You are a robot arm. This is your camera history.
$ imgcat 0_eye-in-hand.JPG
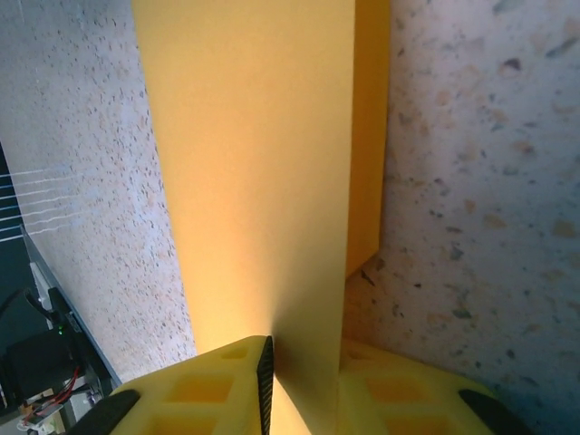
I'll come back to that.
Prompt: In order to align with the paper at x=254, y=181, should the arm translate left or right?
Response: Left

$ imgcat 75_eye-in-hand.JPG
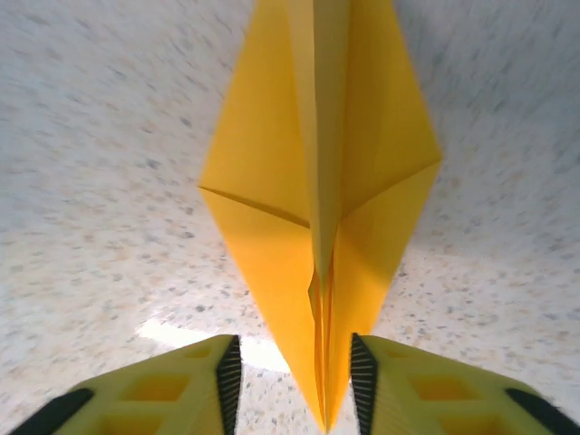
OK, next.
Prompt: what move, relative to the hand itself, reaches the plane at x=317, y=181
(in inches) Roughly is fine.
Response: 0 inches to the right, 1 inch up, 2 inches forward

